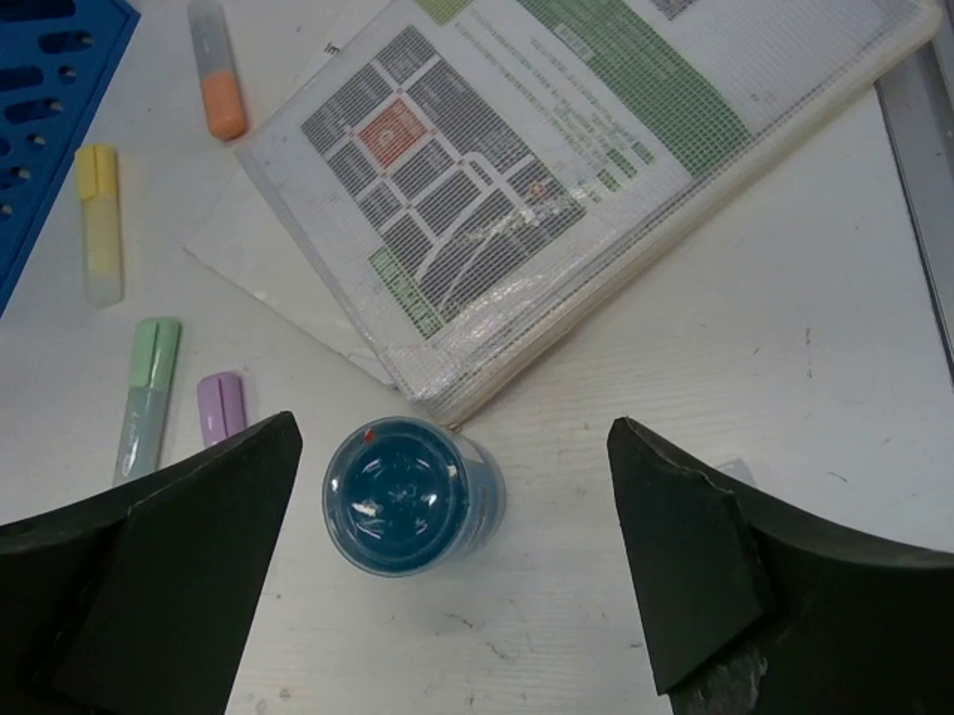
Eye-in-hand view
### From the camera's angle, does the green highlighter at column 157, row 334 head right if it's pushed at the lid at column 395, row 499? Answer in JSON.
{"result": "yes"}

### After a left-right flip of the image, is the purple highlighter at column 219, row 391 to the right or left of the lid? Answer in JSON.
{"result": "right"}

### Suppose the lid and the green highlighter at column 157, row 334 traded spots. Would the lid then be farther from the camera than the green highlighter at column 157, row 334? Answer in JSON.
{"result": "yes"}

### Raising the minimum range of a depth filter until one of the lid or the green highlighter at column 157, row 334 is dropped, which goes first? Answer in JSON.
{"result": "the lid"}

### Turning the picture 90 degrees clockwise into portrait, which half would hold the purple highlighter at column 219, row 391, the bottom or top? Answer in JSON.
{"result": "top"}

